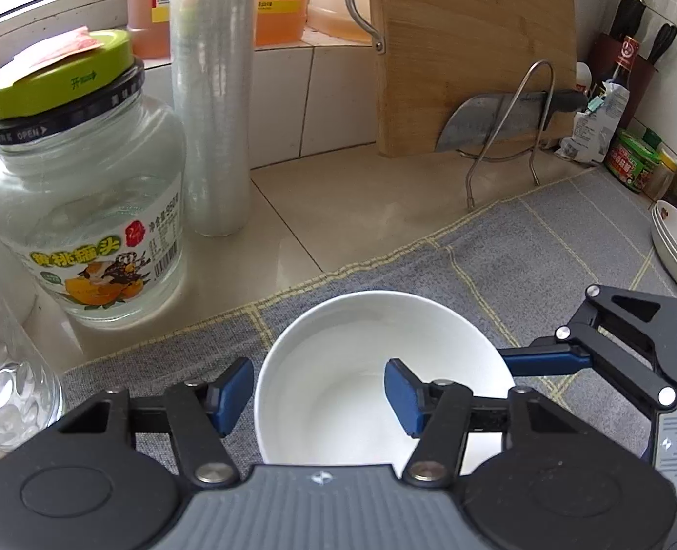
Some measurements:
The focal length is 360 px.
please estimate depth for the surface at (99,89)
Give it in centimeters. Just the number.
10.3
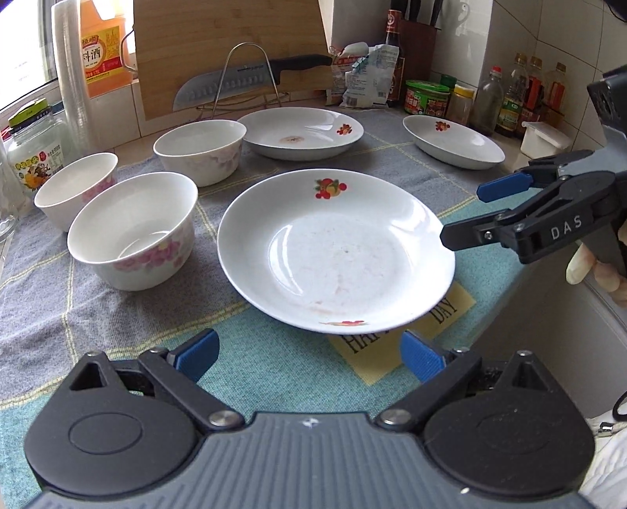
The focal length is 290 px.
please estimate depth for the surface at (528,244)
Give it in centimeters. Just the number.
10.6
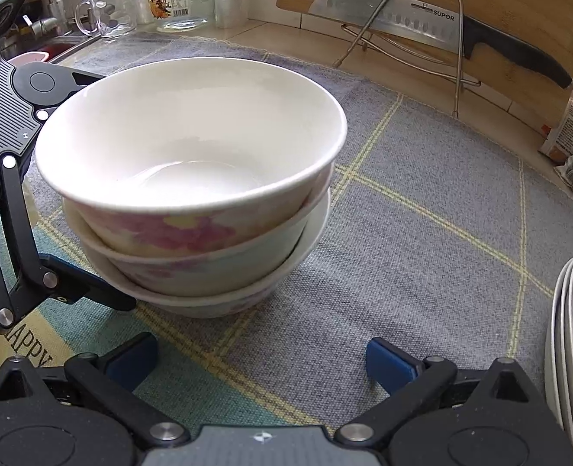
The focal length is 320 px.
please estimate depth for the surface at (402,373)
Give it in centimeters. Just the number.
10.1
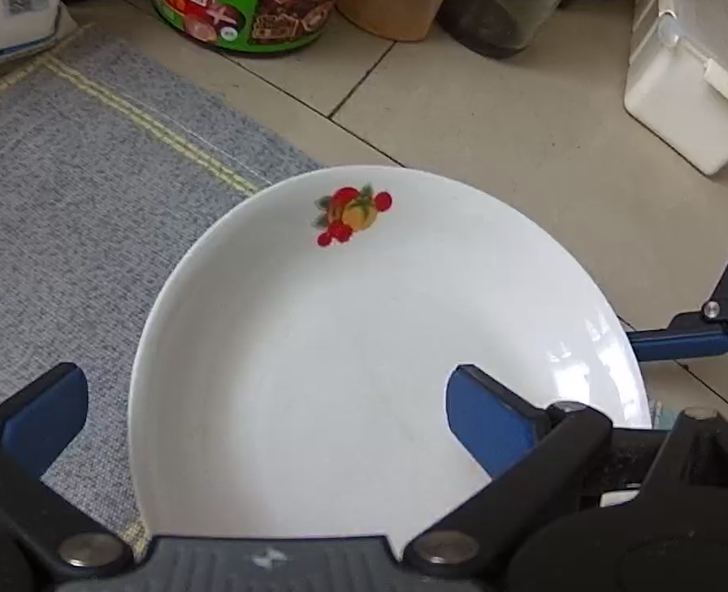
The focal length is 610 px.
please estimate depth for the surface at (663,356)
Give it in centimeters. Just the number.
22.0
